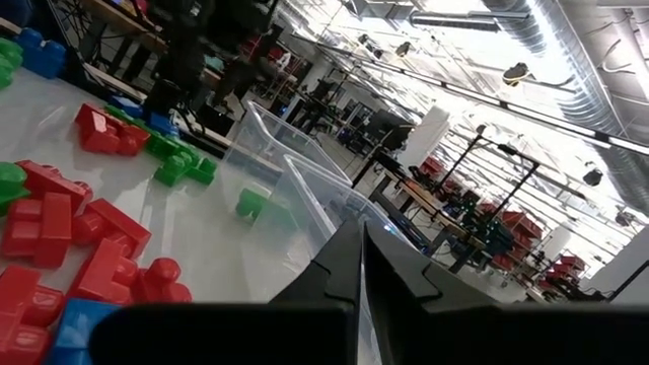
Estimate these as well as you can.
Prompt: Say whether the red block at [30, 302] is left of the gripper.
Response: Yes

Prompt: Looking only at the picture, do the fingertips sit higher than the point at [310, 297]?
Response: Yes

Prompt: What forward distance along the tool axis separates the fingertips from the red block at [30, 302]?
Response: 0.070 m

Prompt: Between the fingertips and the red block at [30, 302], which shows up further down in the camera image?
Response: The red block at [30, 302]

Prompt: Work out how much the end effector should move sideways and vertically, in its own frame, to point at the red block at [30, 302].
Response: Left by 0.197 m, then down by 0.089 m

